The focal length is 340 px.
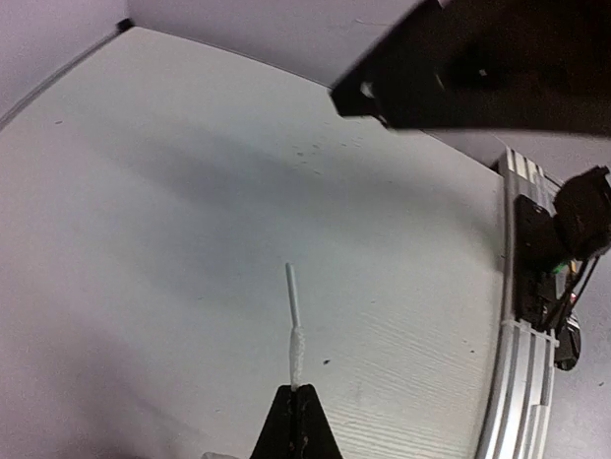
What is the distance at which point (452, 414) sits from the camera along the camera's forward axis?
0.895 ft

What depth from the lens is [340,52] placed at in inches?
17.51

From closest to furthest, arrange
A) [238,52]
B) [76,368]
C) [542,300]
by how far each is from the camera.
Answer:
[76,368] < [542,300] < [238,52]

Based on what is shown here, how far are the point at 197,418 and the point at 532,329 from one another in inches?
14.59

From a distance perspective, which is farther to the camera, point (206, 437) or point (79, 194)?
point (79, 194)

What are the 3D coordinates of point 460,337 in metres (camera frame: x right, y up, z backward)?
(0.164, -0.114, -0.316)

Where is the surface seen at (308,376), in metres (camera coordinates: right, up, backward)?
(0.003, -0.126, -0.269)

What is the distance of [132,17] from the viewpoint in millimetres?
516

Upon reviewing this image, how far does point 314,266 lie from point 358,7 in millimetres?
347

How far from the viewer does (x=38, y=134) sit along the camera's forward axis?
0.329 meters

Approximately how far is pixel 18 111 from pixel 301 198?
43.5 centimetres

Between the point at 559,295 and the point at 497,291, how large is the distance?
10.5 centimetres

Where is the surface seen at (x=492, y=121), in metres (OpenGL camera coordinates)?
(0.038, 0.022, -0.059)

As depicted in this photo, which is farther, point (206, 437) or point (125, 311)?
point (125, 311)

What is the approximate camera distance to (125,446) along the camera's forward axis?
0.204 metres

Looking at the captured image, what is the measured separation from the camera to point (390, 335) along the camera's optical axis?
304 mm

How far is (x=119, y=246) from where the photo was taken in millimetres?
289

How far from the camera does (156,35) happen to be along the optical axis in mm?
473

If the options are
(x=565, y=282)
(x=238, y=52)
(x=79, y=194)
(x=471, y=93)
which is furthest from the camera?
(x=238, y=52)

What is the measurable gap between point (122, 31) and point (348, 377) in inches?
25.78

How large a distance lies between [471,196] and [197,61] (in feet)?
1.476

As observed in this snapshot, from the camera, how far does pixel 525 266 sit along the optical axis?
0.361 m

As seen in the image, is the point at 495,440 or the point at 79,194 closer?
the point at 495,440
